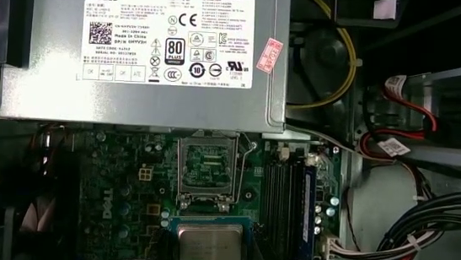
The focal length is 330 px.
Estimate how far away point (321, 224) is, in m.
0.287
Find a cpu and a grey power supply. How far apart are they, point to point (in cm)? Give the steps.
Cpu: pixel (210, 257), depth ≈ 14.9 cm
Grey power supply: pixel (158, 31), depth ≈ 15.2 cm
Gap across the image ≈ 10.5 cm
Depth gap = 15.2 - 14.9 = 0.3 cm
Total distance = √(gap across the image² + depth gap²) = √(10.5² + 0.3²) = 10.5 cm
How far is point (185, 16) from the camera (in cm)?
15.2
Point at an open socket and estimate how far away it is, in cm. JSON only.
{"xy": [207, 169], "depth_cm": 29.2}
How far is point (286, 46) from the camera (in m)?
0.152
